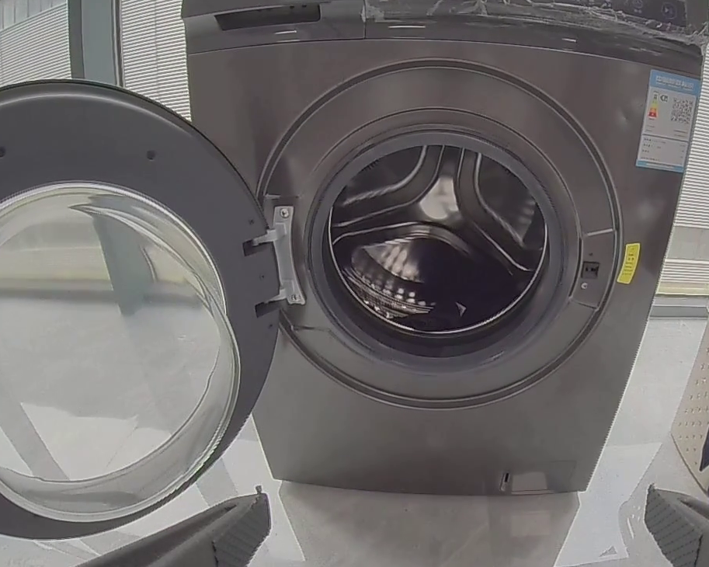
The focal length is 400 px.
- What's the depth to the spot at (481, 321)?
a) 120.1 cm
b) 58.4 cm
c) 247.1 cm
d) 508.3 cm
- b) 58.4 cm
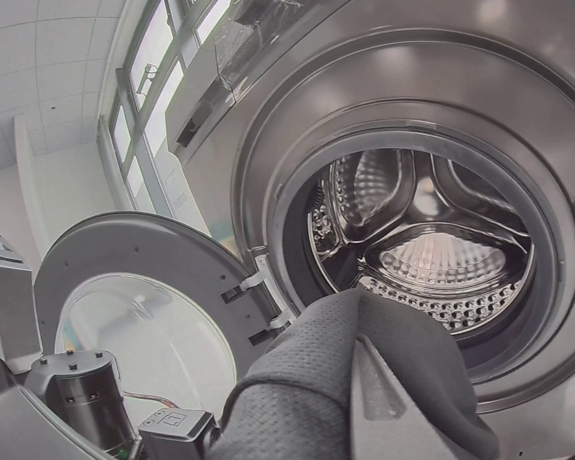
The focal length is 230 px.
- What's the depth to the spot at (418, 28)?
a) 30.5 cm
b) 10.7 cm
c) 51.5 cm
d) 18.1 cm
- b) 10.7 cm
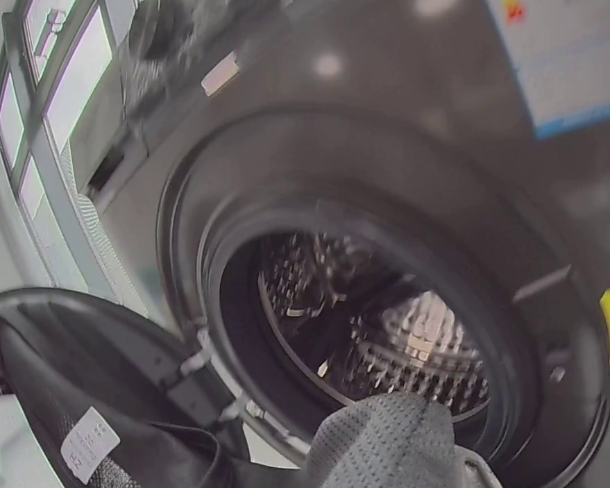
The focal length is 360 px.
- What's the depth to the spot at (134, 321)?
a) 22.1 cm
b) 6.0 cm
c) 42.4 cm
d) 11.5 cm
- c) 42.4 cm
